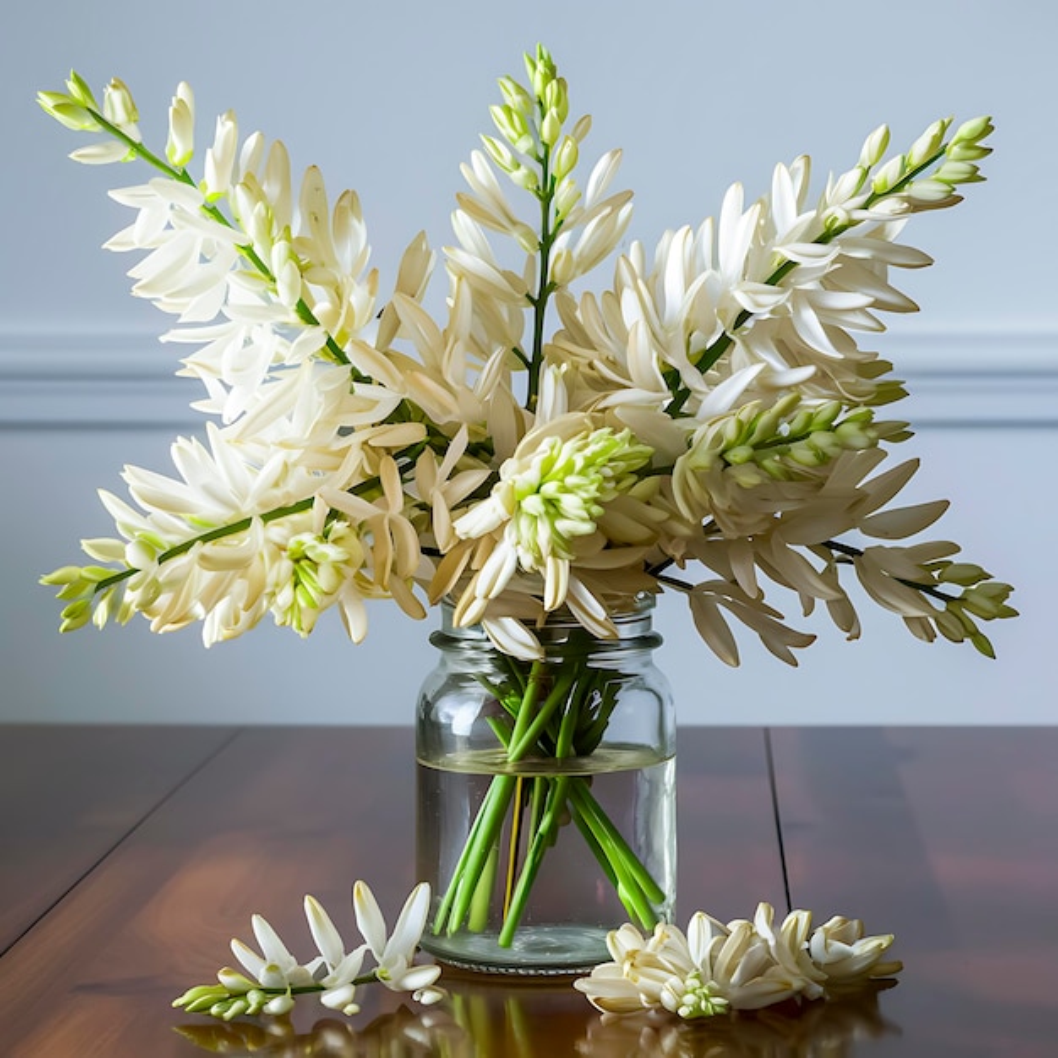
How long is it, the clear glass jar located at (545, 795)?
It measures roughly 0.135 meters.
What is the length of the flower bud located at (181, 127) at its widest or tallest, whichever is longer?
My estimate is 0.030 meters.
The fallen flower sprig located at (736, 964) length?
I'd say 0.115 meters.
